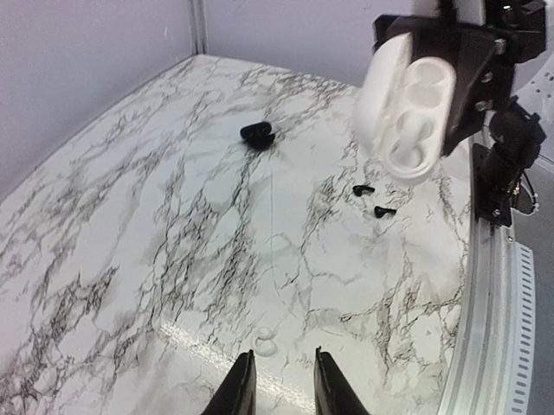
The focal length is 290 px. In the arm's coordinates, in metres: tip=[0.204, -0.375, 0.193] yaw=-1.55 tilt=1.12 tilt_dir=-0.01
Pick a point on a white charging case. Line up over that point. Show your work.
White charging case: at (404, 98)
Where the gripper would land: (276, 397)
Error right in the picture ≈ 0.054 m
Error up in the picture ≈ 0.097 m
Picture right, in the arm's axes = (cos(yaw), sin(yaw)) = (cos(-1.55), sin(-1.55)) = (0.021, -1.000)
Picture up, in the arm's axes = (-sin(yaw), cos(yaw)) = (1.000, 0.021)
Move = error right · picture right + error up · picture up = 0.054 · (0.021, -1.000) + 0.097 · (1.000, 0.021) = (0.098, -0.052) m
New position = tip + move = (0.204, -0.375) + (0.098, -0.052) = (0.302, -0.427) m
Length of the move = √(0.098² + (-0.052)²) = 0.111 m
Already lined up (within 0.02 m)? 0.111 ≥ 0.02, so no
